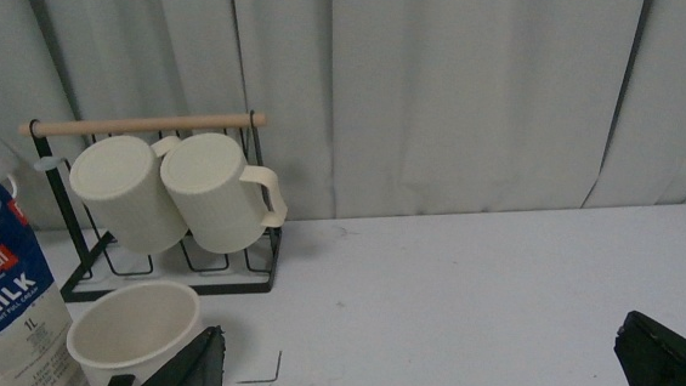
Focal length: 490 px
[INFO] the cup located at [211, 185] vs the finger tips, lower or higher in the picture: higher
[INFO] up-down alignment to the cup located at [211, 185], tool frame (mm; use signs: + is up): -113
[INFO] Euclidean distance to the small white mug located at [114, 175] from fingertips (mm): 400
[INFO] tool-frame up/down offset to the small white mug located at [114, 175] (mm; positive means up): -108
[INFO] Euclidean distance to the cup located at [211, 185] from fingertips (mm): 351
